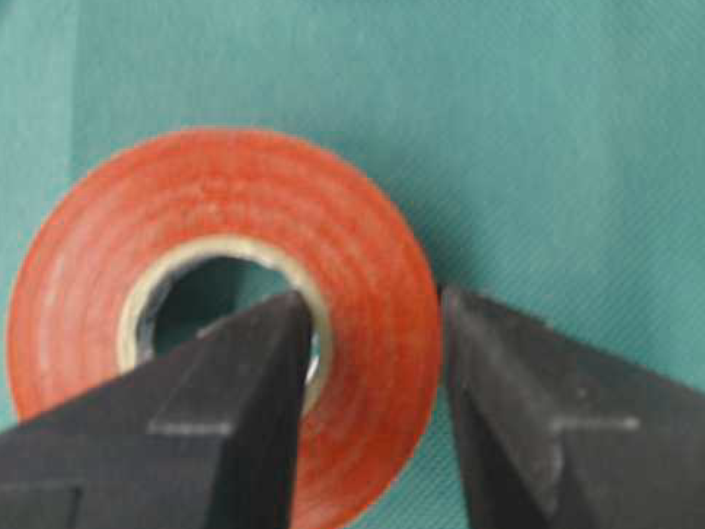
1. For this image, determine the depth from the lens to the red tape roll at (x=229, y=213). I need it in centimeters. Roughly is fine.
16 cm
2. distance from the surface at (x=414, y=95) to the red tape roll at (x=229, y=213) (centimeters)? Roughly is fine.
5 cm
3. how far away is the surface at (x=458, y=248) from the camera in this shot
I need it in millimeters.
181 mm
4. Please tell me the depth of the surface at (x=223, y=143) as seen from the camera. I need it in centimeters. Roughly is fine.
16 cm
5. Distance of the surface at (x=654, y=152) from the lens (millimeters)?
181 mm
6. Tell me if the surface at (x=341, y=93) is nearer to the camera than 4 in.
No
